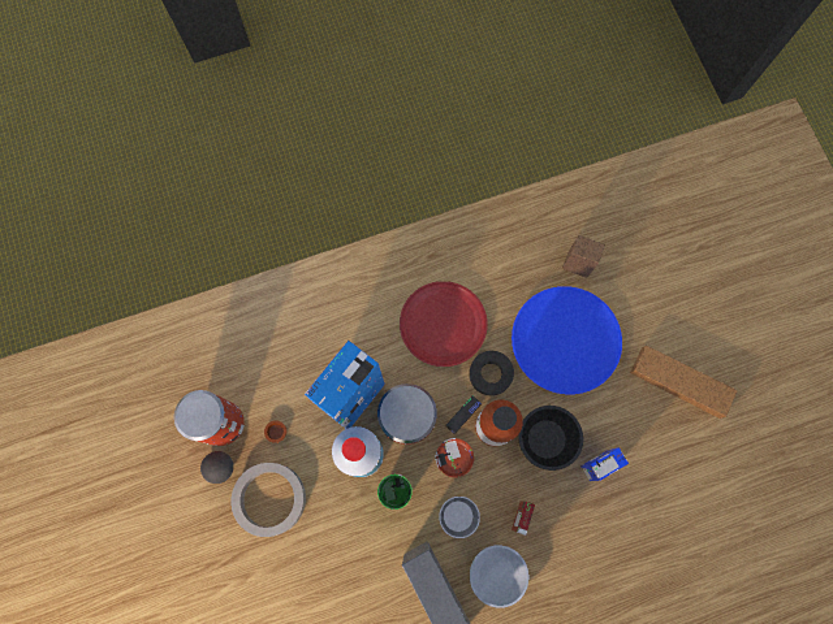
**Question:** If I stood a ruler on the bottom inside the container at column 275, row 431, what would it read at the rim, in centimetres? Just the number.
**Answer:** 1.0

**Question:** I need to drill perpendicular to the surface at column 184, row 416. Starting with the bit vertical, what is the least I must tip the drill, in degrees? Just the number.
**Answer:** 1

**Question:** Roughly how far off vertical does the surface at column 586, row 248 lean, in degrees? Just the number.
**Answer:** 89

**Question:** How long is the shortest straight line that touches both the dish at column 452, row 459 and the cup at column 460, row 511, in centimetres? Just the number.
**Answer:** 2.9

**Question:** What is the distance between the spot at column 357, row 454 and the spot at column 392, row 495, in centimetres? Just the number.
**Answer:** 14.8

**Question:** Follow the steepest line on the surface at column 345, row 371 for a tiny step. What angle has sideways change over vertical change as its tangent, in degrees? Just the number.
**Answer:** 90

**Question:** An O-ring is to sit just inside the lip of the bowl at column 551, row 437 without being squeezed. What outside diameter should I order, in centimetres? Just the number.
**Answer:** 8.1

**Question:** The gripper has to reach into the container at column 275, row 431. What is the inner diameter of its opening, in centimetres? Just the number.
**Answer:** 2.4

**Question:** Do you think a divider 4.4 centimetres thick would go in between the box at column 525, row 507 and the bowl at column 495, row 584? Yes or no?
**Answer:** No

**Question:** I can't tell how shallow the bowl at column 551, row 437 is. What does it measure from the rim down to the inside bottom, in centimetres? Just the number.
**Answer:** 3.6

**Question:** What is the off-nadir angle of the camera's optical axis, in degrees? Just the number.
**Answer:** 14

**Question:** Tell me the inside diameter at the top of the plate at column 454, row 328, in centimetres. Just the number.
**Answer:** 12.7

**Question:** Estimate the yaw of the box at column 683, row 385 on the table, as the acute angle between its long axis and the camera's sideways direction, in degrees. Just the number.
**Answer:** 28

